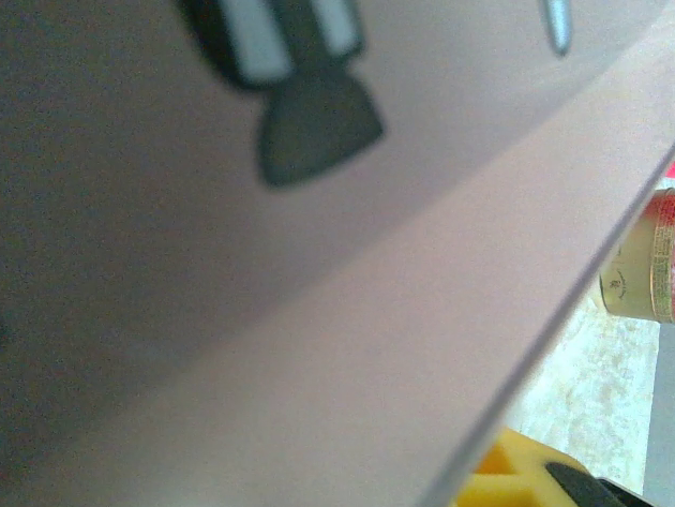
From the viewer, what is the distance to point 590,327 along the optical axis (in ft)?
0.972

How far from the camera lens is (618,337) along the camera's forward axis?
343 millimetres

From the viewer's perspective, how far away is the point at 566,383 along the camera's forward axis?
0.270 m

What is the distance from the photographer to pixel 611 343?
0.331 meters

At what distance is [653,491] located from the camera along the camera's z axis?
1.583 ft

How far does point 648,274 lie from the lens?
0.280m

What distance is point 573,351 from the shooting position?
276 millimetres

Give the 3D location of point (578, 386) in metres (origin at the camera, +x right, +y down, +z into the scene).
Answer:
(0.164, 0.091, 0.286)

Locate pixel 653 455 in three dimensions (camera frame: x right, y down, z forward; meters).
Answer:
(0.365, 0.233, 0.486)

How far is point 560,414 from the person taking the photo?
26.7 centimetres

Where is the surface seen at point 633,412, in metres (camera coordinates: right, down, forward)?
(0.278, 0.149, 0.394)

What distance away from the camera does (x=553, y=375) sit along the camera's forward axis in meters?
0.255
